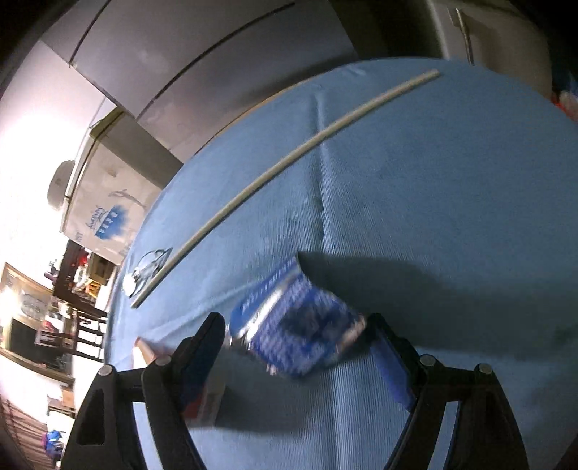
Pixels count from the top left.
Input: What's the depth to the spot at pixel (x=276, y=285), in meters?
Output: Approximately 0.127m.
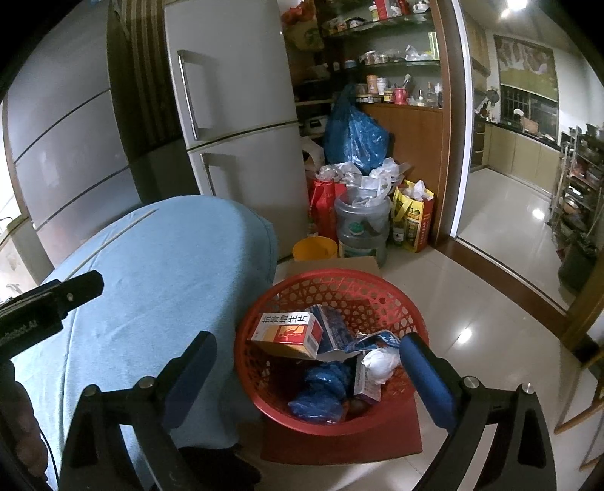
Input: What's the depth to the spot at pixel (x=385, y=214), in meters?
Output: Approximately 0.978m.
